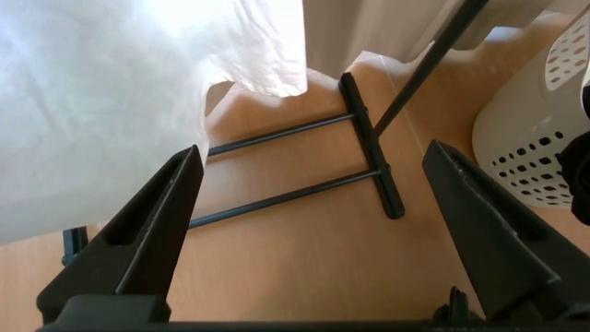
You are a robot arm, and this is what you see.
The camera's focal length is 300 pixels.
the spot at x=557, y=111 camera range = 0.496 meters.
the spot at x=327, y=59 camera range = 0.770 meters.
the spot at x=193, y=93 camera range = 0.408 meters.
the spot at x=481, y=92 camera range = 0.856 meters.
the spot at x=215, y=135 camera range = 0.800 meters.
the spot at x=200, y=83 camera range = 0.418 meters.
